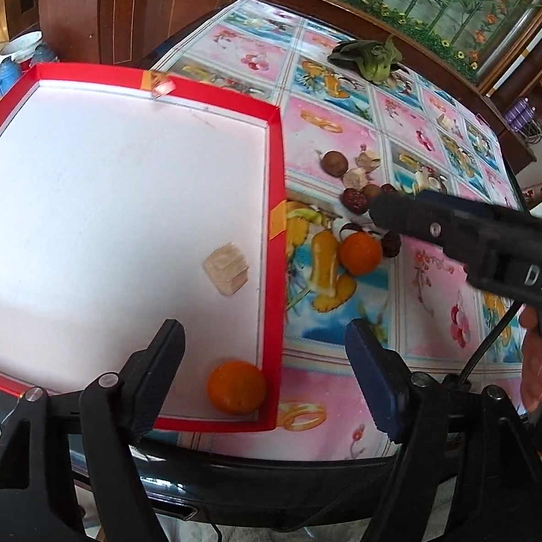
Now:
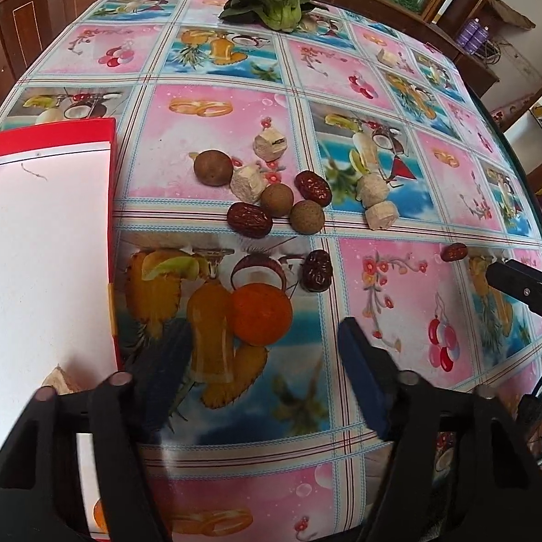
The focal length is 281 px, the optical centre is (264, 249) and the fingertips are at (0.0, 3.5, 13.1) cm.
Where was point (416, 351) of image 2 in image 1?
[442, 322]
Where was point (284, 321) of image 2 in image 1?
[378, 259]
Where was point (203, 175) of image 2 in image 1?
[330, 165]
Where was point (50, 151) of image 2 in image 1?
[217, 110]
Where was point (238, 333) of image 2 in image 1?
[345, 263]
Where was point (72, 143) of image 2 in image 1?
[238, 111]
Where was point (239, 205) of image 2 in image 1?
[351, 189]
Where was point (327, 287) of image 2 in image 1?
[395, 256]
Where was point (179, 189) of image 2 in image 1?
[310, 170]
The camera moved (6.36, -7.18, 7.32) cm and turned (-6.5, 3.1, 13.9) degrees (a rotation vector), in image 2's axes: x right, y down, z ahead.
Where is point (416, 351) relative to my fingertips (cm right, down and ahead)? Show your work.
In image 1: (442, 322)
Lens distortion: too large to triangulate
Estimated depth ≈ 17.3 cm
Right of the camera ≈ 11.0 cm
Down from the camera ≈ 7.4 cm
From the fingertips = (right, down, depth) - fingertips = (11.0, 7.4, 17.3) - (0.0, 3.5, 13.1) = (11.0, 3.9, 4.2) cm
Would closing now pinch that exact spot? no
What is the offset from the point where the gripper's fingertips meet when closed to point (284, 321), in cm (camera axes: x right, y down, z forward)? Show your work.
In image 1: (378, 259)
Lens distortion: small
Without the rotation = (378, 259) rotated by (6.5, -3.1, -13.9) degrees = (357, 202)
Disparity in y = 202 - 321 = -119 px
Pixels from centre = 202 - 249 = -47 px
Depth = (focal length × move down - pixels from centre × move ahead) / disparity = (281 × (-7.18) - (-47) × 7.32) / (-119) = (-2017.58 - (-344.04)) / (-119) = -1673.54 / (-119) = 14.1 cm
Right of the camera = (x - centre x) × depth / focal length = (284 - 264) × 14.1 / 281 = 1.0 cm
Down from the camera = (y - centre y) × depth / focal length = (321 - 249) × 14.1 / 281 = 3.6 cm
From the fingertips = (right, down, depth) - fingertips = (1.0, 3.6, 14.1) - (0.0, 3.5, 13.1) = (1.0, 0.1, 1.0) cm
Would closing now pinch that exact spot? maybe
